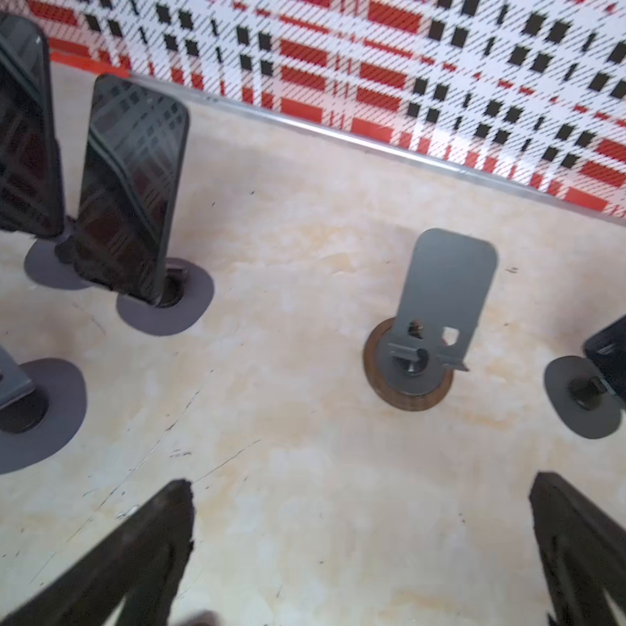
**Question:** The phone stand at (417, 344) — left of the gripper or not?
**Answer:** no

**Question:** At what distance from the camera does the phone stand at (417, 344) appear? Reply in plain English.
**Answer:** 29.4 centimetres or so.

